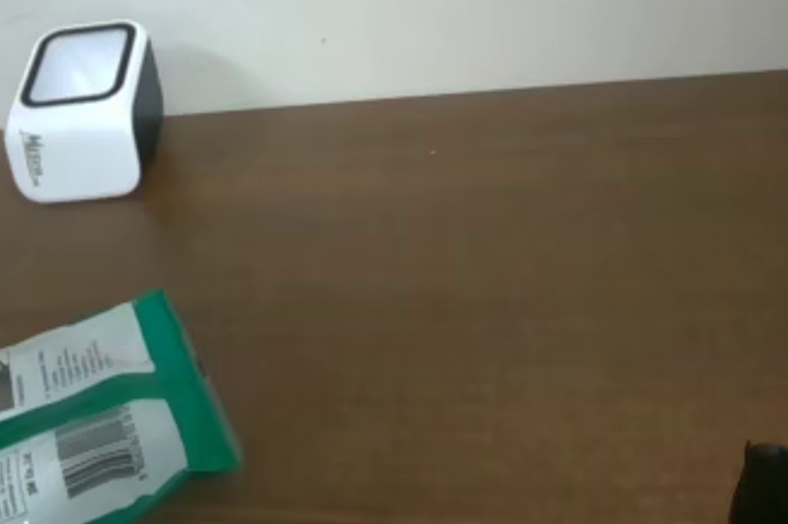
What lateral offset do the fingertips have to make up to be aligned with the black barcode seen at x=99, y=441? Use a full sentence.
The left-right offset of the black barcode seen at x=99, y=441 with respect to the end effector is 95 millimeters left.
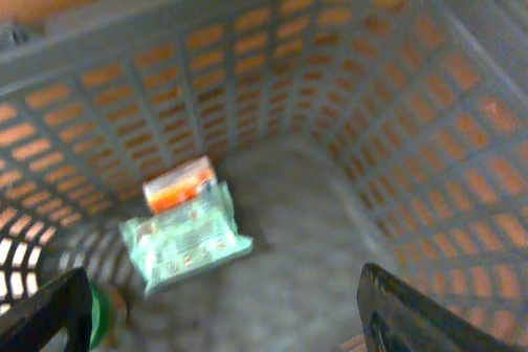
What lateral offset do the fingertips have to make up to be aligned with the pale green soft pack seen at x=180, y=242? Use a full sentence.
The left-right offset of the pale green soft pack seen at x=180, y=242 with respect to the end effector is 49 millimeters left.
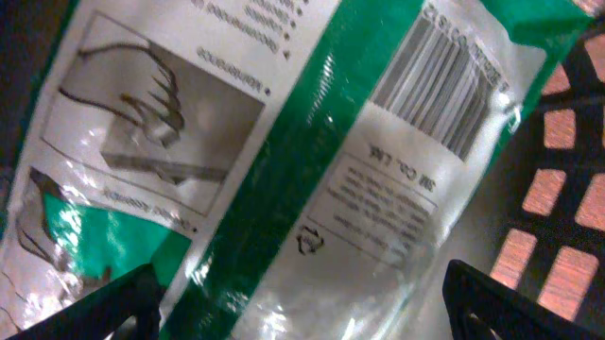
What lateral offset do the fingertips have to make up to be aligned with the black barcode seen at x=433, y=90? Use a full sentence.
The left-right offset of the black barcode seen at x=433, y=90 with respect to the end effector is 39 millimeters right.
